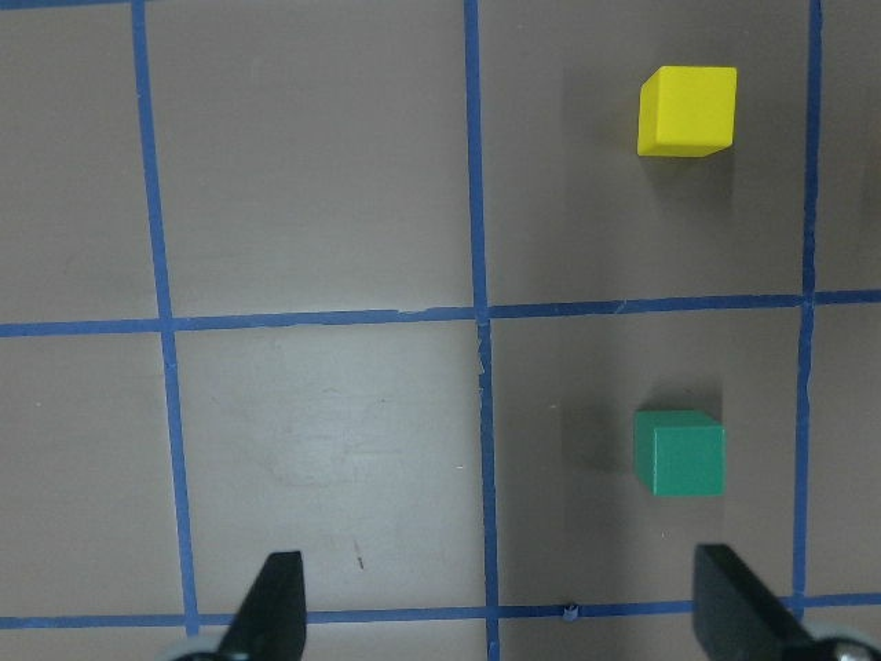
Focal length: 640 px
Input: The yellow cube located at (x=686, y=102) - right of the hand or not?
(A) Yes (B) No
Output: (A) Yes
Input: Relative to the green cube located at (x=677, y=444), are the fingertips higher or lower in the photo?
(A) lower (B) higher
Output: (A) lower
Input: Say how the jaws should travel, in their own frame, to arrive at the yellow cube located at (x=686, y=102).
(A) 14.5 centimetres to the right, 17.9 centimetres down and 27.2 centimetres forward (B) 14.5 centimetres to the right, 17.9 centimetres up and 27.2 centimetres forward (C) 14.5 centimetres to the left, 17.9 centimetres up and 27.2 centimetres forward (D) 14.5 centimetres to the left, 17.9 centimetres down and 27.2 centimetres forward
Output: (B) 14.5 centimetres to the right, 17.9 centimetres up and 27.2 centimetres forward
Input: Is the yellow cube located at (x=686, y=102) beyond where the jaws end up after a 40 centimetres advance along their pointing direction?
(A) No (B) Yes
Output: (A) No
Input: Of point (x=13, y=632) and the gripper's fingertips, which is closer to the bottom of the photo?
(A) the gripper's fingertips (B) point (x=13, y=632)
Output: (B) point (x=13, y=632)
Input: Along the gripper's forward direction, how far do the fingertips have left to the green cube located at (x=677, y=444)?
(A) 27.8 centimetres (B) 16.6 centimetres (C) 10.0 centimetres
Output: (A) 27.8 centimetres
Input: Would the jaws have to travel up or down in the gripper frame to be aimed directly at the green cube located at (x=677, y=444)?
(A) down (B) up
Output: (A) down
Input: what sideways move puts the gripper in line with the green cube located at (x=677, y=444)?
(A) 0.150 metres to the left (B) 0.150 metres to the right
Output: (B) 0.150 metres to the right
